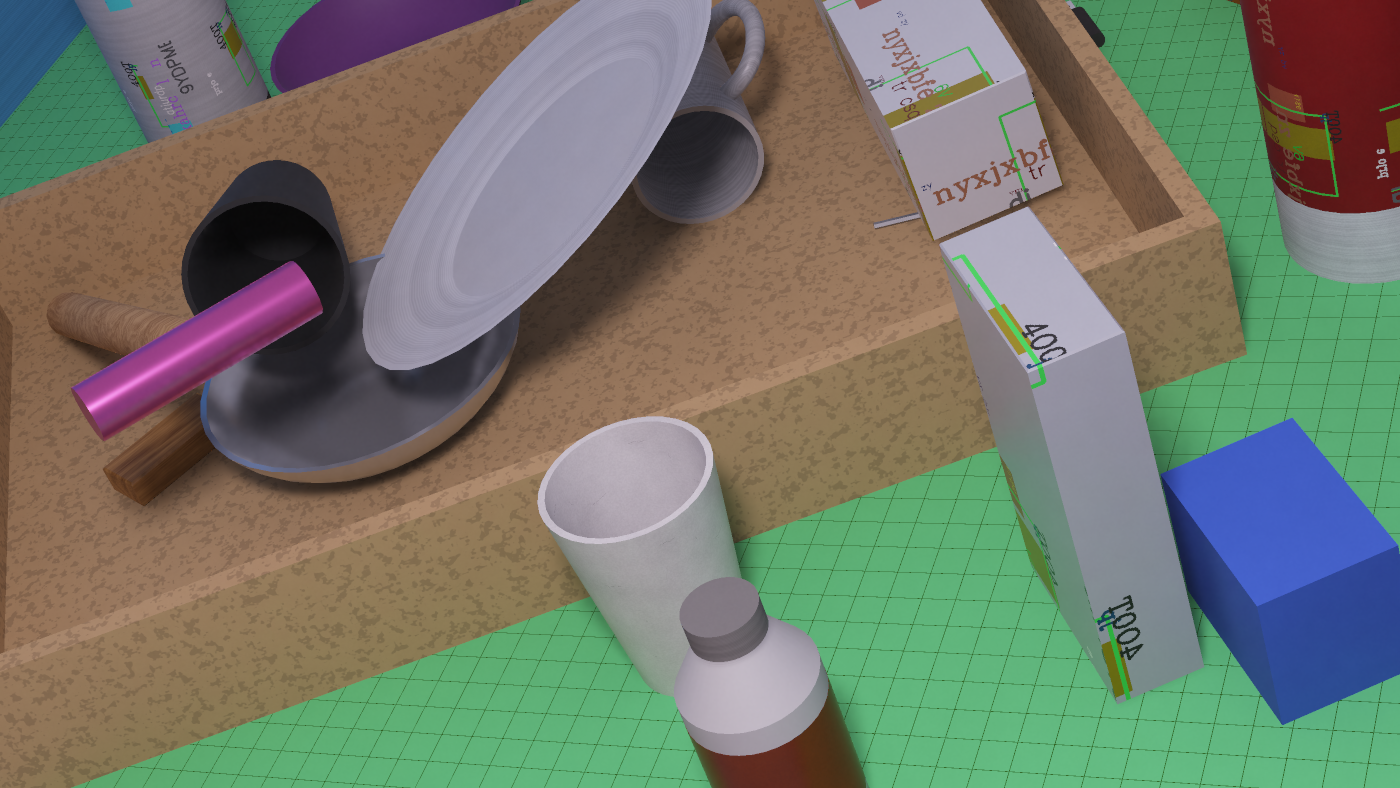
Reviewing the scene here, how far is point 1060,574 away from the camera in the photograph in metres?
0.99

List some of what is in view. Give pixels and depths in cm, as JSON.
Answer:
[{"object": "cup", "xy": [651, 561], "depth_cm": 99.2}]

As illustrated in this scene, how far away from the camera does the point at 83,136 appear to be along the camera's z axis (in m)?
1.58

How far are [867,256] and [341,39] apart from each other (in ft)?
1.48

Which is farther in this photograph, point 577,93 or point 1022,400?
point 577,93

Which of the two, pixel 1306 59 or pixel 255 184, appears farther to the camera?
pixel 255 184

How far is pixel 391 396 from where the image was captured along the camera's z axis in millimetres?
1264

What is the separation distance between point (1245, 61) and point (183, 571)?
1.931 ft

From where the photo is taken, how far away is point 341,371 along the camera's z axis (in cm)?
129.2

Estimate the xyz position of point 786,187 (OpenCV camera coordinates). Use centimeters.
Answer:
(4.5, -10.7, 131.1)

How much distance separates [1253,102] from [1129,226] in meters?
0.11

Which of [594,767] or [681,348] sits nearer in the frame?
[594,767]

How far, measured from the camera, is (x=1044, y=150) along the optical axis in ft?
3.99

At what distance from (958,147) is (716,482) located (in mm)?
277

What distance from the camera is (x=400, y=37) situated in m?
1.55

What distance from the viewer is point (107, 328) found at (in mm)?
1227

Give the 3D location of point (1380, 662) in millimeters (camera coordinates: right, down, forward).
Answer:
(255, 101, 947)

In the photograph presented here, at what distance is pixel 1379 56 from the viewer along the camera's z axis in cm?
105.0
